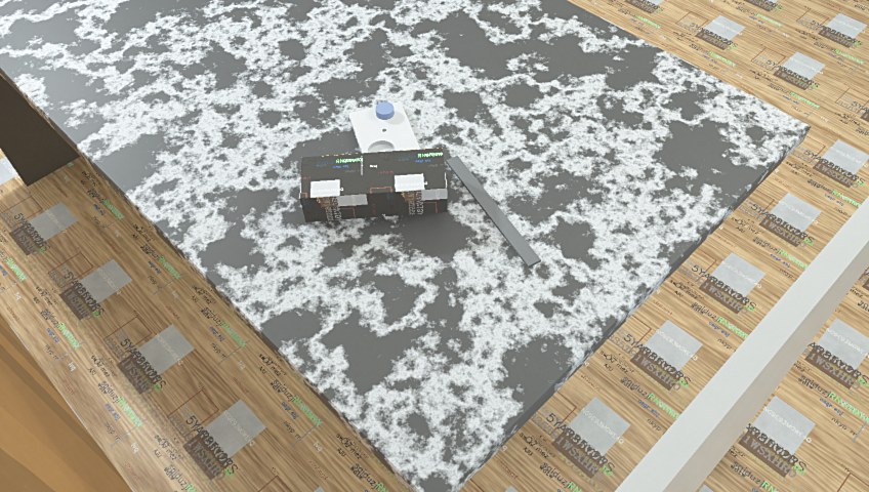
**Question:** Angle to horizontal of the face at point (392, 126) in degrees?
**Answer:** about 0°

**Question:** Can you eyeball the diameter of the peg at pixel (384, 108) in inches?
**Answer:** about 1 inch

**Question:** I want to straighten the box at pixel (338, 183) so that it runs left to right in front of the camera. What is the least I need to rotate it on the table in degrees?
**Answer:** about 4°

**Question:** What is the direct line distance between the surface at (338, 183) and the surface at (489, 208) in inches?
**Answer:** about 8 inches

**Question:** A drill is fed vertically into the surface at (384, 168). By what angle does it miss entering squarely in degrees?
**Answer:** about 0°

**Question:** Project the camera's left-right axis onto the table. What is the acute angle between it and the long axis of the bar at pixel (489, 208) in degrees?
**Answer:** about 61°

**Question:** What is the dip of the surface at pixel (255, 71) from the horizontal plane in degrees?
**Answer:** about 0°

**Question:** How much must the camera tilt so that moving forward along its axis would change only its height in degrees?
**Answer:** about 38°

